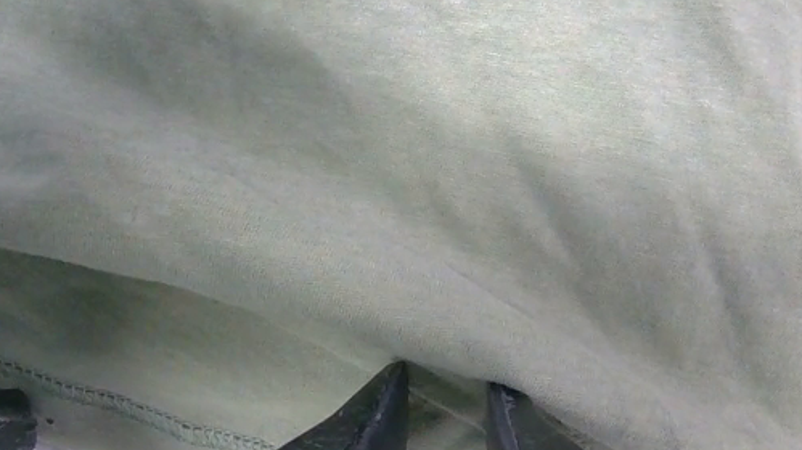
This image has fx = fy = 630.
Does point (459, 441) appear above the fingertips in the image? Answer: no
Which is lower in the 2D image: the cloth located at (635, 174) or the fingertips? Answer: the fingertips
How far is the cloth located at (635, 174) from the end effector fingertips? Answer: ~6.4 cm
